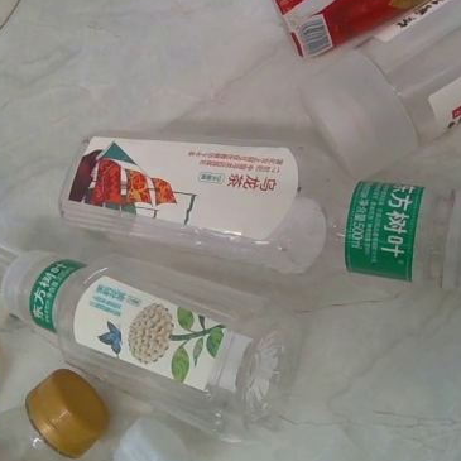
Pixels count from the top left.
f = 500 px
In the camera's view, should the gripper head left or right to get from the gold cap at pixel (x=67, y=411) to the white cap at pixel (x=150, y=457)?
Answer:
right
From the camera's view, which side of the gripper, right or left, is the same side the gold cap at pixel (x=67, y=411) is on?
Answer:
left
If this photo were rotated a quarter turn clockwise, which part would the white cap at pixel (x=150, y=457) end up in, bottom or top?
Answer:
top
